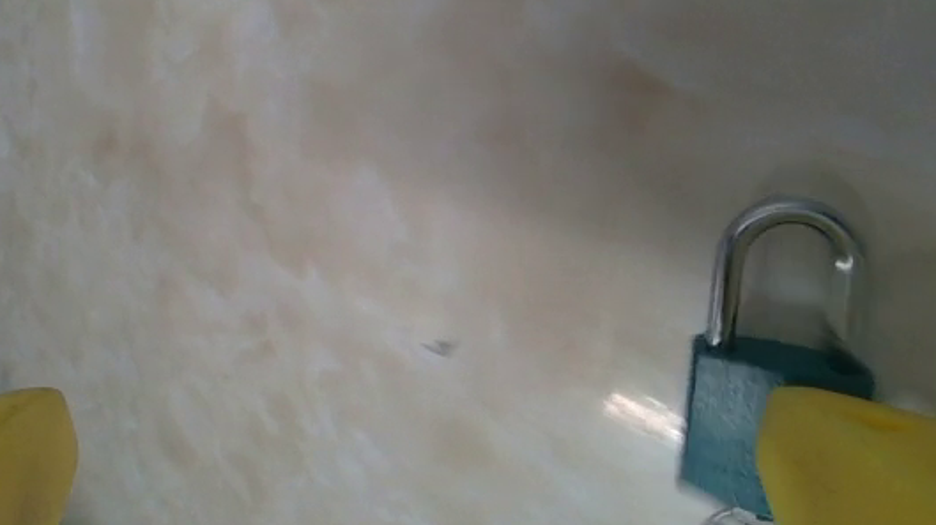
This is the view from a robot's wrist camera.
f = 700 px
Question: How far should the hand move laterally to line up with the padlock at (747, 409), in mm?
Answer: right: 52mm

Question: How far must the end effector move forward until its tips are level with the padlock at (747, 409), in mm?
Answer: about 11mm

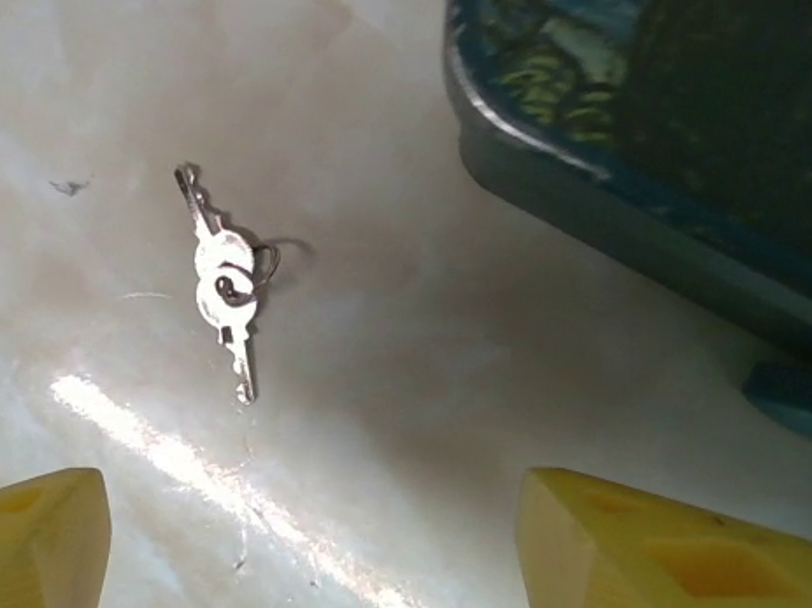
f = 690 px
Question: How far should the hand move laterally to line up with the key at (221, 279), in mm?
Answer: left: 20mm

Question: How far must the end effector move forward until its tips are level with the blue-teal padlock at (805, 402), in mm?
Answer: about 19mm

